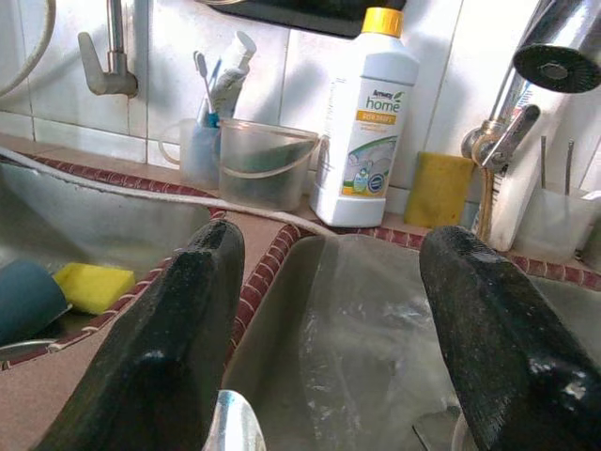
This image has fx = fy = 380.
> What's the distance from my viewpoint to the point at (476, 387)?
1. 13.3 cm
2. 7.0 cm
2.
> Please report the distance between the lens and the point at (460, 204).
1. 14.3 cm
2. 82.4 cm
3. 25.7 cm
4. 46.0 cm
4.
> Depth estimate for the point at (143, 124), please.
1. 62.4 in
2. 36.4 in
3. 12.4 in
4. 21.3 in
4.
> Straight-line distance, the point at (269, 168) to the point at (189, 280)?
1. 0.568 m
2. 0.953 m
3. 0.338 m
3.
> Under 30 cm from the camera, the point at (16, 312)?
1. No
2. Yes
1.
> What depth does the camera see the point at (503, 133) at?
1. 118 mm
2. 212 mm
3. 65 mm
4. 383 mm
4.
